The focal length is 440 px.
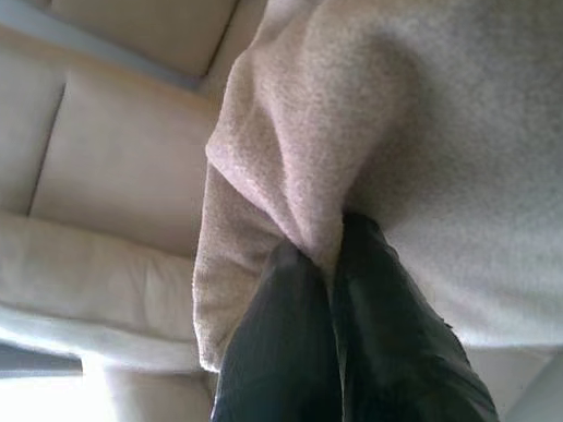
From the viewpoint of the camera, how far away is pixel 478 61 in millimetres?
61

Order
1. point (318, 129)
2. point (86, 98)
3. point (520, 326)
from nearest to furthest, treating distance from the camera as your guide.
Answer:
point (318, 129) → point (520, 326) → point (86, 98)

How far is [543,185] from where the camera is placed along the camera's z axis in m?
0.073

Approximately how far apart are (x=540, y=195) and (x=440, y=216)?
1.8 cm

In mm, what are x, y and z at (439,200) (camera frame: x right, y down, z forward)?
(30, -2, 84)

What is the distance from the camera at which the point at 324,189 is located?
0.071 meters

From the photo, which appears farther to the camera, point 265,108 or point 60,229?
point 60,229

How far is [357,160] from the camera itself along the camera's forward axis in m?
0.070

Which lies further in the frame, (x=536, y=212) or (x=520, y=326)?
(x=520, y=326)

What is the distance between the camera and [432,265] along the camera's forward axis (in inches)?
4.22

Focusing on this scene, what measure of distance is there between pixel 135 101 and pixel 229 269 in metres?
0.776

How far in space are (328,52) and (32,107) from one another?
34.27 inches

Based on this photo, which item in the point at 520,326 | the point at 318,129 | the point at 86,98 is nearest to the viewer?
the point at 318,129

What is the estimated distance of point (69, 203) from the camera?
84.4 cm

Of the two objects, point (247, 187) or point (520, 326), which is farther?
point (520, 326)

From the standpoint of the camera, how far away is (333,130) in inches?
2.65

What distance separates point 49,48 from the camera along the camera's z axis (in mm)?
794

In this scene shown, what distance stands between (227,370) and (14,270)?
86.2 cm

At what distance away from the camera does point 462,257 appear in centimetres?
10.1

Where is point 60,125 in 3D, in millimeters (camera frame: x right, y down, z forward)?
(-406, -156, 802)

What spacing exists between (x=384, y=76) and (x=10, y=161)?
904mm

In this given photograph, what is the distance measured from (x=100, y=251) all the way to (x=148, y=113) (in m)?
0.275

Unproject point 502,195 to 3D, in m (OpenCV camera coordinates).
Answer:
(0.039, -0.003, 0.078)
